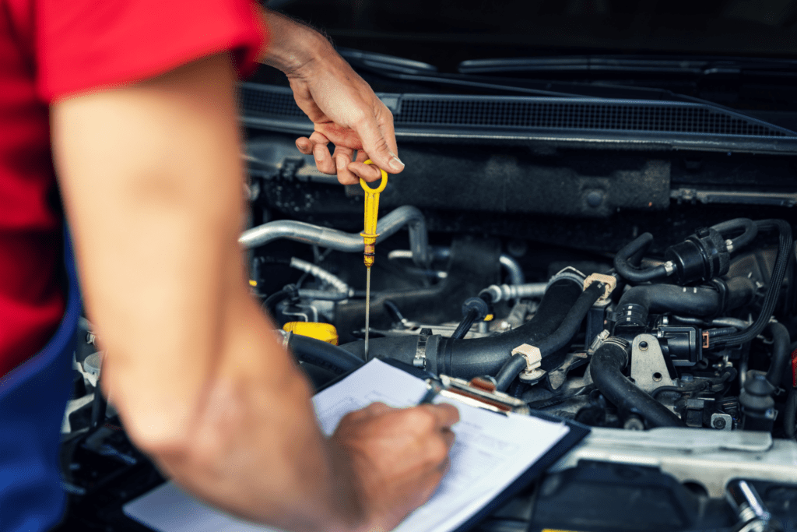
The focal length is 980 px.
The depth of point 350,264 is 176 cm.
The yellow oil cap near 314,330 lies at a distance from the clipboard clip near 474,394 of about 38 cm.
Point 277,136 and the metal pipe near 342,237 sit about 24 cm from each other.
The distance from the camera to point 277,136 comes out to 164 cm.
The camera is separated from the engine hose near 477,347 by 129 cm.
With point 654,367 set to zero depth, the air intake grille near 577,117 sits at 24 cm.
In the real scene, the metal dipstick rod near 370,238 and the engine hose near 477,347 are separated by 20 cm, point to point.
